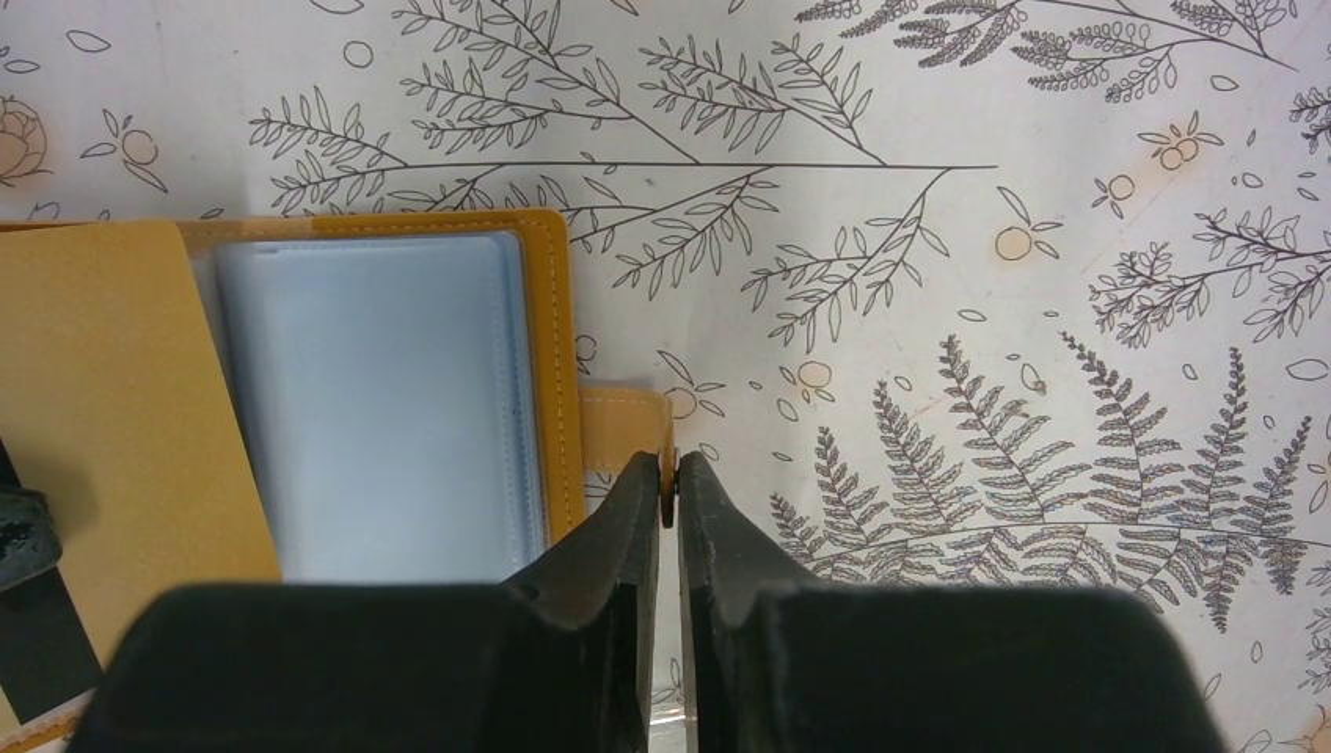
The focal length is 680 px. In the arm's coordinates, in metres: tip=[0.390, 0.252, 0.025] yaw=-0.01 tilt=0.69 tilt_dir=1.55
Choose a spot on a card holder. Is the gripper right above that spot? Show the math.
Card holder: at (375, 322)
Where the gripper would land: (668, 445)
Offset right in the picture ≈ -0.065 m
Offset up in the picture ≈ 0.031 m
Picture right, in the arm's axes = (cos(yaw), sin(yaw)) = (cos(-0.01), sin(-0.01)) = (1.000, -0.010)
Picture up, in the arm's axes = (-sin(yaw), cos(yaw)) = (0.010, 1.000)
Move = offset right × picture right + offset up × picture up = -0.065 × (1.000, -0.010) + 0.031 × (0.010, 1.000) = (-0.065, 0.032) m
New position = tip + move = (0.390, 0.252) + (-0.065, 0.032) = (0.325, 0.284) m
Length of the move = √((-0.065)² + 0.032²) = 0.072 m
Lined up (within 0.02 m)? 0.072 ≥ 0.02, so no
